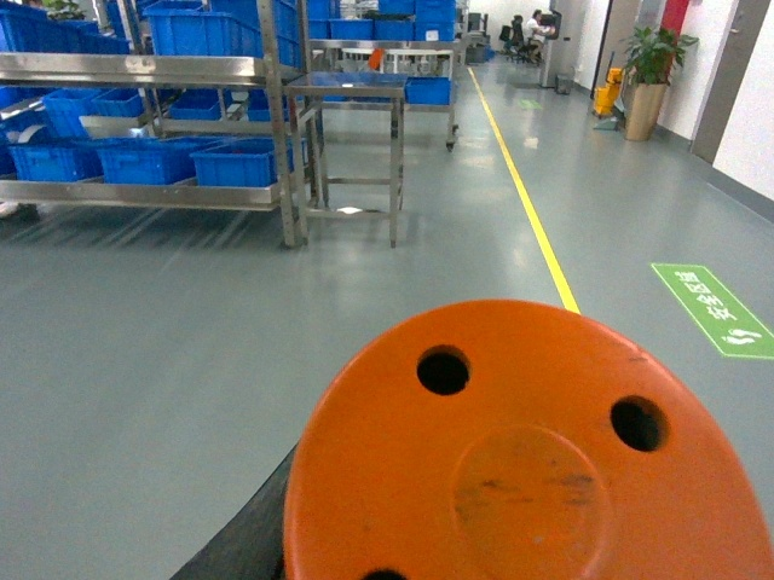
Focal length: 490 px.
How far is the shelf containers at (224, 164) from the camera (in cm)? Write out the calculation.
Physical size ≈ 35.4 cm
Edge pixels: (196, 167), (274, 161)
Size in pixels = √((274 - 196)² + (167 - 161)²) = 78 px
Distance = focal length · physical size / size in pixels = 490 · 35.4 / 78 = 222.4 cm
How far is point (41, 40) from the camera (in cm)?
208.1
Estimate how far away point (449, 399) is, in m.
0.08
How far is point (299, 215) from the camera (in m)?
2.49
